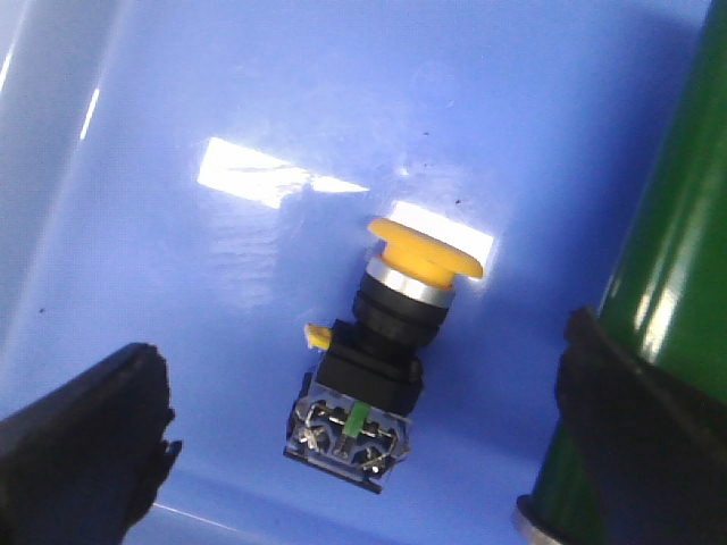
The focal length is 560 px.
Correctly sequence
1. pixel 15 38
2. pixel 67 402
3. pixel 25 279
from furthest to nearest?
pixel 25 279, pixel 15 38, pixel 67 402

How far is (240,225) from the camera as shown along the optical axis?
0.624ft

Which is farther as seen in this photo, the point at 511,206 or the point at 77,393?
the point at 511,206

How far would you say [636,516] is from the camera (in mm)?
80

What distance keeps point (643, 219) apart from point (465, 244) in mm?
64

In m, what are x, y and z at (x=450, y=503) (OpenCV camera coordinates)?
(0.031, 0.092, 0.201)

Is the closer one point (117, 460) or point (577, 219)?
point (117, 460)

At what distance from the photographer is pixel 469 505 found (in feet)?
0.659

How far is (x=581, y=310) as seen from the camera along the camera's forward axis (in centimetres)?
10.9

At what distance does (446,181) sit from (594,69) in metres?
0.063

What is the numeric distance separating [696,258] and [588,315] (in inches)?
1.72

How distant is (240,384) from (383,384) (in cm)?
5.8

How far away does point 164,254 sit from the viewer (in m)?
0.190

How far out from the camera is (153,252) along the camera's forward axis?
0.623 ft

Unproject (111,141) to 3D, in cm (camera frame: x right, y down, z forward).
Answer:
(-8.4, -3.5, 18.7)

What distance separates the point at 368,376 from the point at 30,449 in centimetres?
10.9

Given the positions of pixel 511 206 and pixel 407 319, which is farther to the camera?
pixel 511 206

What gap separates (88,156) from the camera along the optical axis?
186mm

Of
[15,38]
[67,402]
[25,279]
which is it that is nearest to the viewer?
[67,402]

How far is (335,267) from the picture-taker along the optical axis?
0.192 m

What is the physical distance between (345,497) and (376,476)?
3.6 cm

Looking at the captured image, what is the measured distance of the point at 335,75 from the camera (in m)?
0.189

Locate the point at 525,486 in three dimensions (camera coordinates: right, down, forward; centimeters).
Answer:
(5.7, 8.6, 20.1)
